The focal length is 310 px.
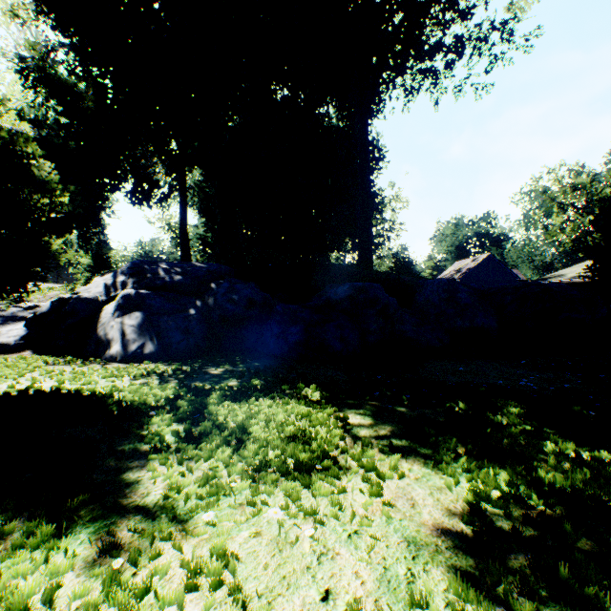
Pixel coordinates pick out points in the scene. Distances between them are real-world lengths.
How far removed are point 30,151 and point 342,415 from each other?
24.0 feet

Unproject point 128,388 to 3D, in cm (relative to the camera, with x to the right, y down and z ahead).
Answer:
(-281, 131, 485)

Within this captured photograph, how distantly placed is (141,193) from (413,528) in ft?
101

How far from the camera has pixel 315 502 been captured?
83.7 inches

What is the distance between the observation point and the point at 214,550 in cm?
159

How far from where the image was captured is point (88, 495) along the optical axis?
2.22m

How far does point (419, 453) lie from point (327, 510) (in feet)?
4.04

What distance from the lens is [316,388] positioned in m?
5.14

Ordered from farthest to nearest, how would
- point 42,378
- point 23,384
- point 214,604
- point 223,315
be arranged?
point 223,315 > point 42,378 > point 23,384 > point 214,604

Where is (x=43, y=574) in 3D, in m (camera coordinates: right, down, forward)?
(-1.25, 1.28, 1.46)

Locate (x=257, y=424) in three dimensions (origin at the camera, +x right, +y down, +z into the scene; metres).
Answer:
(-0.54, 1.34, 3.44)

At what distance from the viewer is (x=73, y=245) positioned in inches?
1822

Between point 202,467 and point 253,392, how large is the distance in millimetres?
2237

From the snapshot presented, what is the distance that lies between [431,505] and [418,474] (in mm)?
410

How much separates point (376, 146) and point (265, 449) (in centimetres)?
3665

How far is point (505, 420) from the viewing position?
12.0 feet

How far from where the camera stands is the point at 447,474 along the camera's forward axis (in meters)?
2.47

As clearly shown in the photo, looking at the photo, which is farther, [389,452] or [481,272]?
[481,272]

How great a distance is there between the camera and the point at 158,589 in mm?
1417

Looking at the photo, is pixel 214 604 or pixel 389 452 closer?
pixel 214 604

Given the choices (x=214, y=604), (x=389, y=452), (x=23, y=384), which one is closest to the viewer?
(x=214, y=604)

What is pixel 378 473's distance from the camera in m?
2.44

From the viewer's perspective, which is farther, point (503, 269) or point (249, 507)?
point (503, 269)
